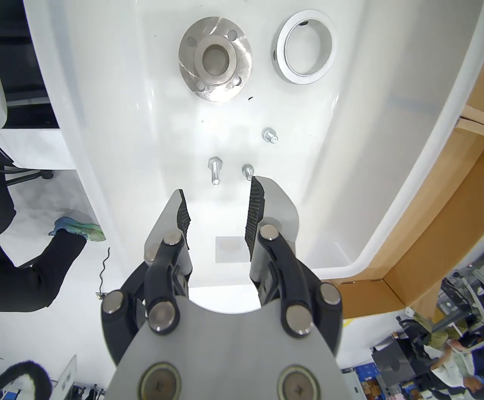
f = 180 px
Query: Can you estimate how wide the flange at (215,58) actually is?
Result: 2.2 inches.
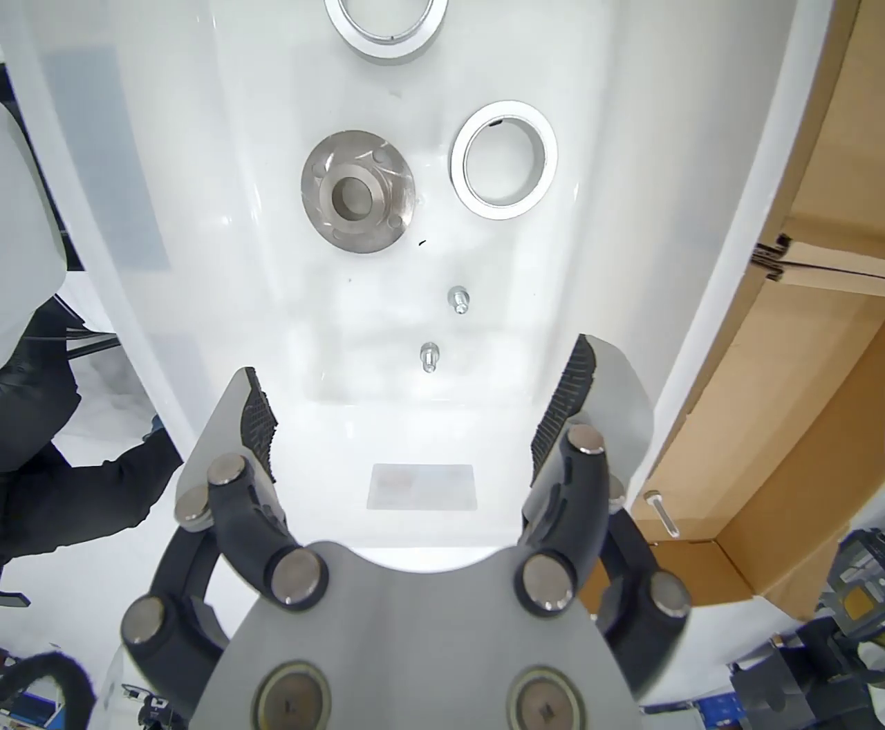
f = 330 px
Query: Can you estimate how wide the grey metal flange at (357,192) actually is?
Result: 2.1 inches.
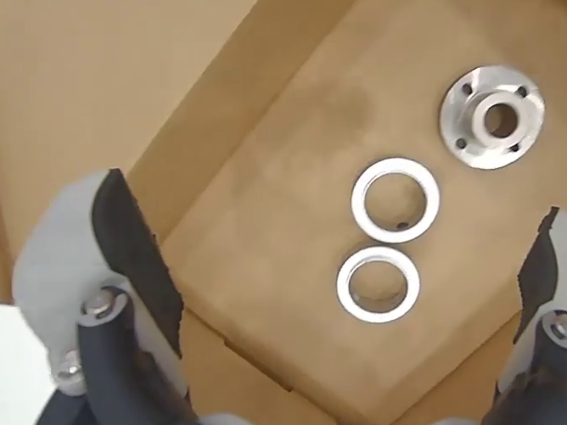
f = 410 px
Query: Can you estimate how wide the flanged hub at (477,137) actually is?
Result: 2.3 inches.
